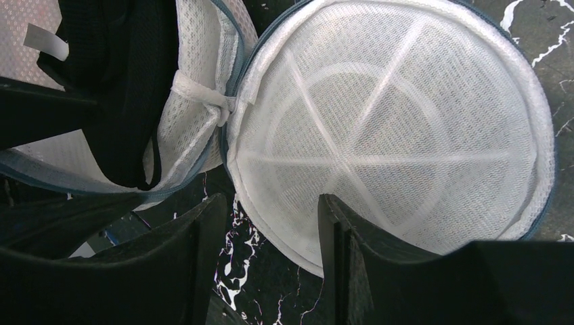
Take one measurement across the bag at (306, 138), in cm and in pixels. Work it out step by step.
Actual size: about 17.2 cm
Edge pixels: (158, 138), (553, 138)
Apparent size = 553 - 158 = 395 px
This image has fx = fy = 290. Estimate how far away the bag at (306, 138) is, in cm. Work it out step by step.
Distance = focal length * actual size / apparent size = 290 * 17.2 / 395 = 12.6 cm
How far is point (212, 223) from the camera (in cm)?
11.6
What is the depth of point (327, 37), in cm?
14.1
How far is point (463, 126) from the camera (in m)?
0.121
